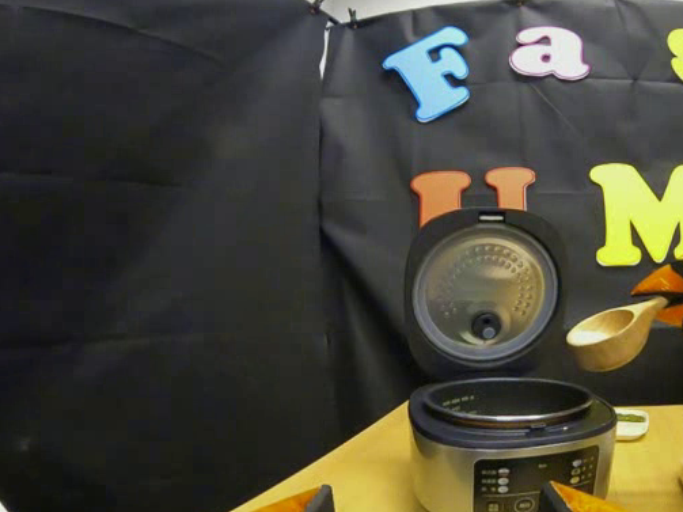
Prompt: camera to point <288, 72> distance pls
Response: 122.7 centimetres.

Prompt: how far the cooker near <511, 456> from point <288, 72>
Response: 128.1 centimetres.

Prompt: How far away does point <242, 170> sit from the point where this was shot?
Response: 107.8 centimetres.

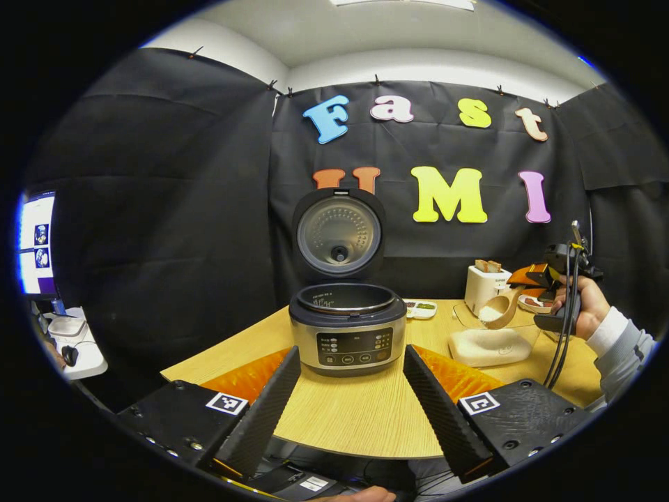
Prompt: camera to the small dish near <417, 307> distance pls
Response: 67.6 centimetres.

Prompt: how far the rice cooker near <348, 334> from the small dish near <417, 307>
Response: 44.6 centimetres.

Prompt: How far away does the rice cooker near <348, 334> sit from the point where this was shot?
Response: 31.6 centimetres.

